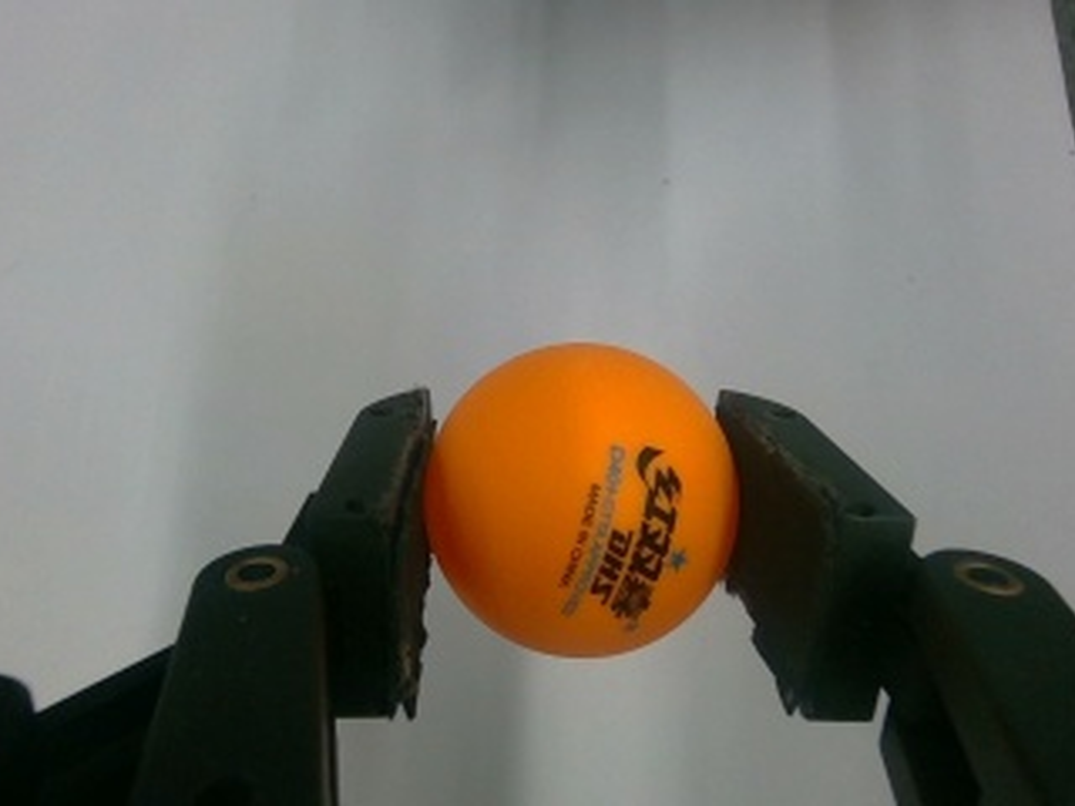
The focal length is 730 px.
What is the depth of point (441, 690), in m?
0.200
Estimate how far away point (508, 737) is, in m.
0.195
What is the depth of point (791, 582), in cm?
7.3
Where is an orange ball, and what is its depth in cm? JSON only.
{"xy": [582, 481], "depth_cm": 7.0}
